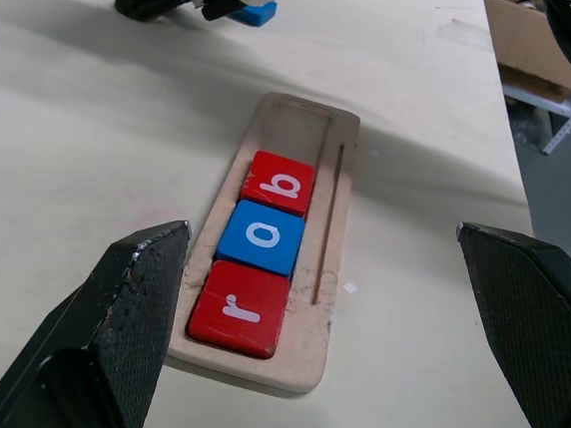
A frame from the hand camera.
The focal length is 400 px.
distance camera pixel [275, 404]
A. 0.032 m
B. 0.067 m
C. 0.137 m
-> C. 0.137 m
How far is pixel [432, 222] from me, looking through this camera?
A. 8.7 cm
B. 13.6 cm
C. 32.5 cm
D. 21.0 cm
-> D. 21.0 cm
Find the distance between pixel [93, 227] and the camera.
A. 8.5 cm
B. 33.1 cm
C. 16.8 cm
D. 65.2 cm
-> C. 16.8 cm
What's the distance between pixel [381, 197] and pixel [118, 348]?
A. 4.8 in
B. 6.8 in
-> B. 6.8 in
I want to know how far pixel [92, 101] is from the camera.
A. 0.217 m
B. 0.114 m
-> A. 0.217 m
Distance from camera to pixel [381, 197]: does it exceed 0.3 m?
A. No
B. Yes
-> A. No
